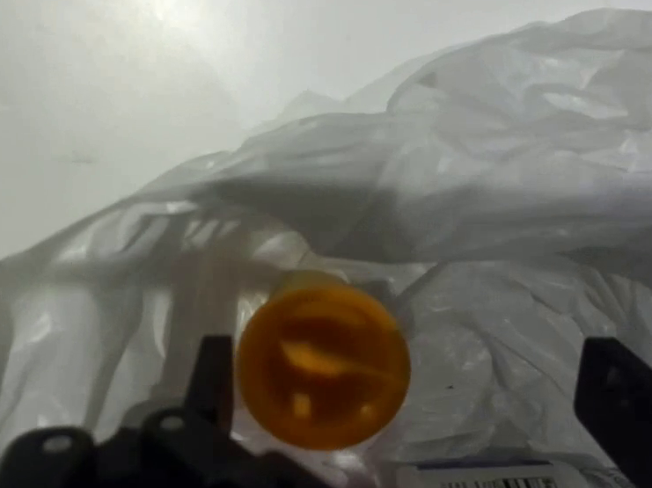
Query: For a two-finger grasp, how wide is the orange-lidded tub at x=323, y=367?
Result: 5.1 cm
